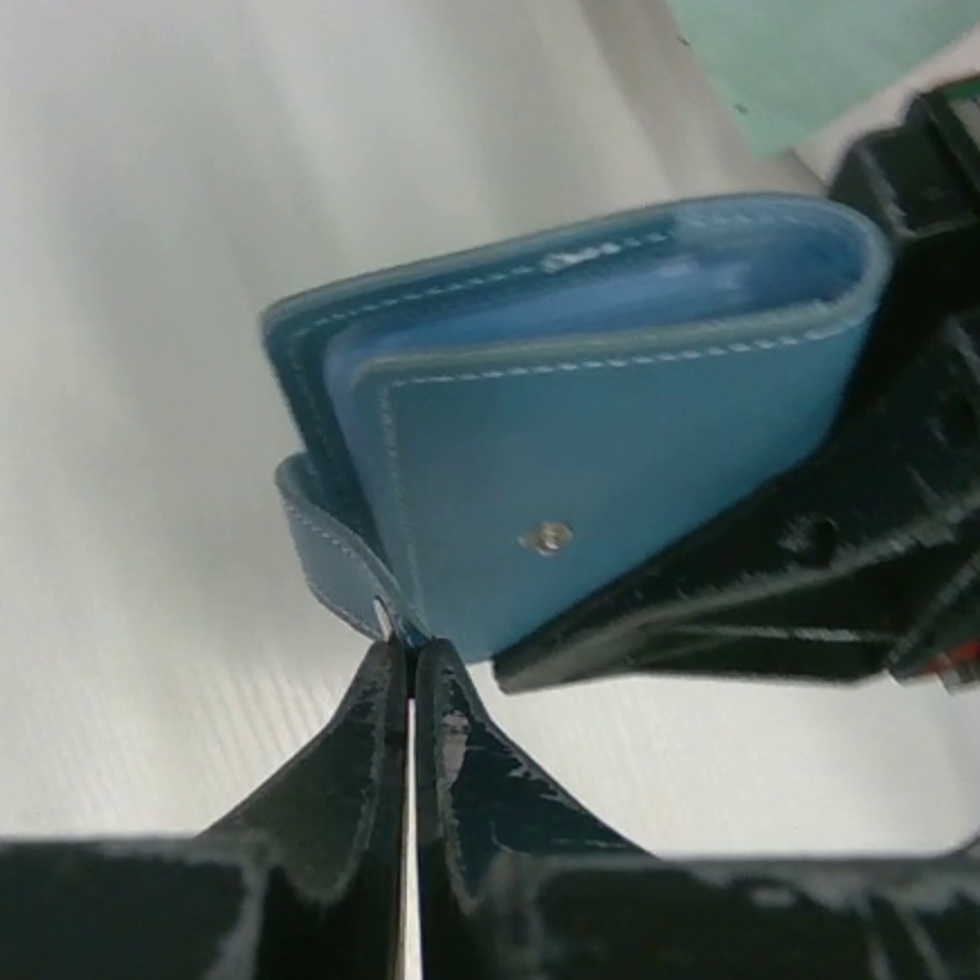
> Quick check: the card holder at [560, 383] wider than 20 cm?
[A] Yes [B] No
[B] No
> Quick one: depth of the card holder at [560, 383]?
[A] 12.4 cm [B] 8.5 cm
[A] 12.4 cm
